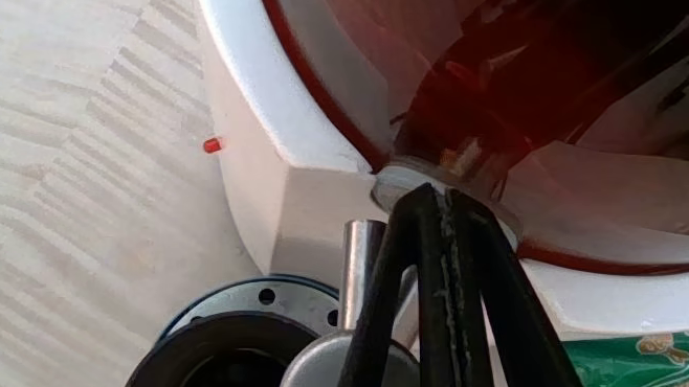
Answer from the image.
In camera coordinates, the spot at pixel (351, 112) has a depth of 141 millimetres.
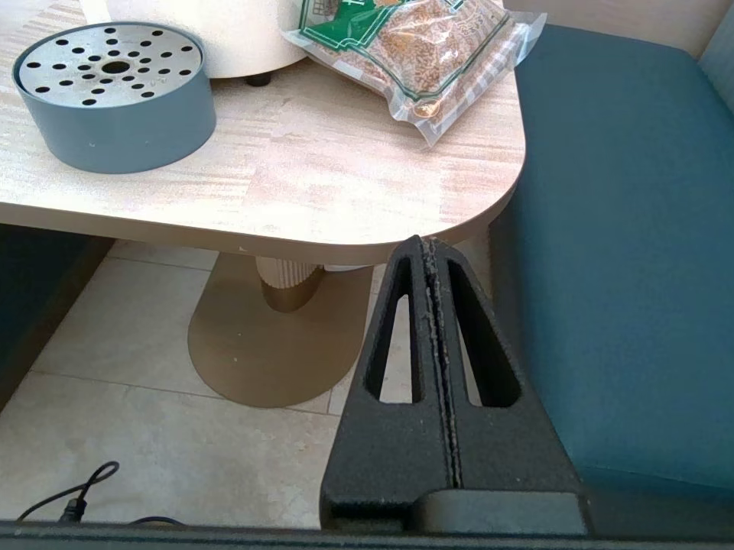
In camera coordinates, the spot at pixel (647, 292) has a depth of 697 millimetres.
